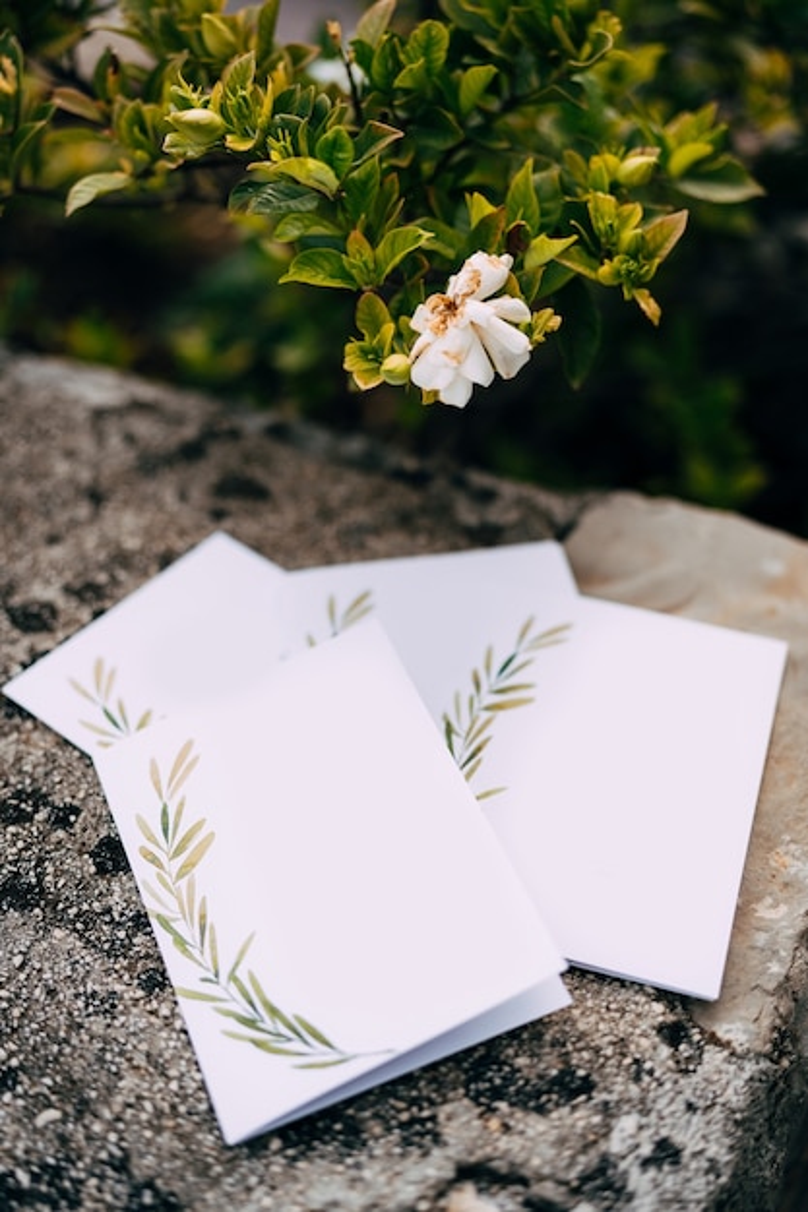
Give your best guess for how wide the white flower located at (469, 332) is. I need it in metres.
0.059 metres.
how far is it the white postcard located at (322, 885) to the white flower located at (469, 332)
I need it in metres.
0.220 metres.
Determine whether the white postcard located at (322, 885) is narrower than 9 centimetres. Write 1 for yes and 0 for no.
0
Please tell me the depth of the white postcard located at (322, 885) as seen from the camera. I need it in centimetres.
62.5 centimetres.
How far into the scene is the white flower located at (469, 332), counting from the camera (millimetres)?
596 millimetres.
